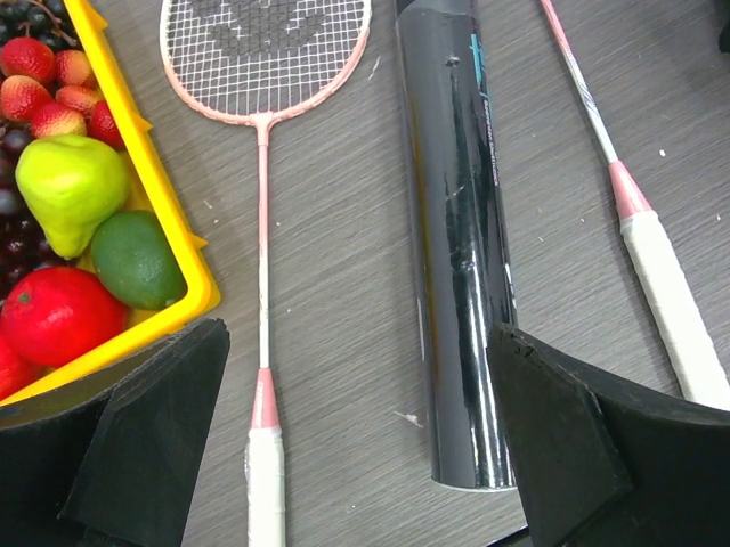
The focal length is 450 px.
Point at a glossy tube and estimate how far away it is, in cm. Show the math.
Position in the image: (460, 238)
Endpoints: (415, 247), (505, 240)
Span in the image = √((505 − 415)² + (247 − 240)²) = 90 px
Physical span ≈ 5.9 cm
Depth = focal length × physical span ÷ span in the image = 450 × 5.9 ÷ 90 = 29.5 cm
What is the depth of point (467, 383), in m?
0.274
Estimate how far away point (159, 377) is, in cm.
10.0
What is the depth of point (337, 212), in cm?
36.7
